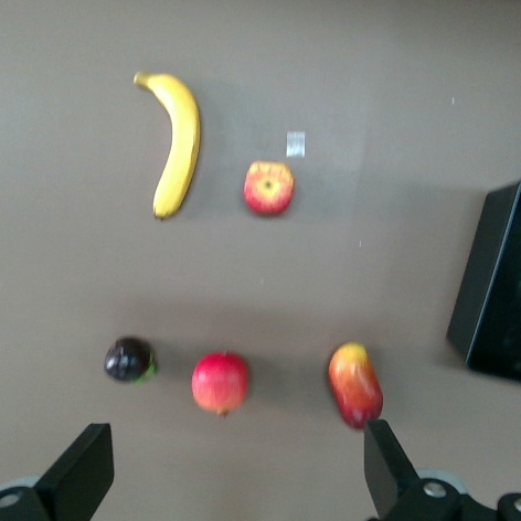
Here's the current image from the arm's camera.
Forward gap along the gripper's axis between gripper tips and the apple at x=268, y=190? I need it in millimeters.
374 millimeters
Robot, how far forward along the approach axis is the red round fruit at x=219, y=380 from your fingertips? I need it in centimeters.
38.2 centimeters
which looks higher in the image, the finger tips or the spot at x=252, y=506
the finger tips
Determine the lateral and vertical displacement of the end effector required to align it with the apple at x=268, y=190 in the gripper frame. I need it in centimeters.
right 1.0 centimeters, up 12.7 centimeters
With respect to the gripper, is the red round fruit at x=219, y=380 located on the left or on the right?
left
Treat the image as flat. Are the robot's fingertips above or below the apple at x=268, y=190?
below
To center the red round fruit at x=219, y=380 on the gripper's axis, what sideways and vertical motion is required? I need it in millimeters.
left 54 millimeters, down 115 millimeters
